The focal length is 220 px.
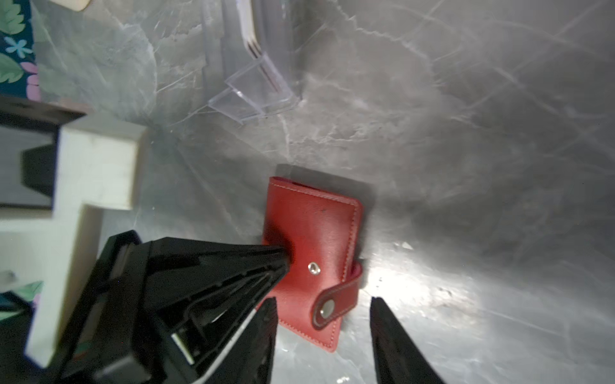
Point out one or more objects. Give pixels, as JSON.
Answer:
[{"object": "clear stand", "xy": [256, 99]}]

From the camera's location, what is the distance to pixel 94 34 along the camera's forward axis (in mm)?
294

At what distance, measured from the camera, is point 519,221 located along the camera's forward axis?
11.2 cm

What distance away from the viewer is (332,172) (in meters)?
0.16

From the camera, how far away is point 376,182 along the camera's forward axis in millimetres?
142

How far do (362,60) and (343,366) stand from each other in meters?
0.21

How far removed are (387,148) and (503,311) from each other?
10.6 cm

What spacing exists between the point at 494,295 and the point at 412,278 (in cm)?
4.1

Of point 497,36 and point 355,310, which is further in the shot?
point 355,310

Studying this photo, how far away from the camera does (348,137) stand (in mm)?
148

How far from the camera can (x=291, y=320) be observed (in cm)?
16.6

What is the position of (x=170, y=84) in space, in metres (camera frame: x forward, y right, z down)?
(0.230, -0.160, -0.102)

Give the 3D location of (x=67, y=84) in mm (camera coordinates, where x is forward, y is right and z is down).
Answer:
(346, -406, -151)

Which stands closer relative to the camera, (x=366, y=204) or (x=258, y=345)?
(x=258, y=345)

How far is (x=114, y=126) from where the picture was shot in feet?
0.30

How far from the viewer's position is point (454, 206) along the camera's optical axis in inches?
4.90

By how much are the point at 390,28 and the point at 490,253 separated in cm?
13.5
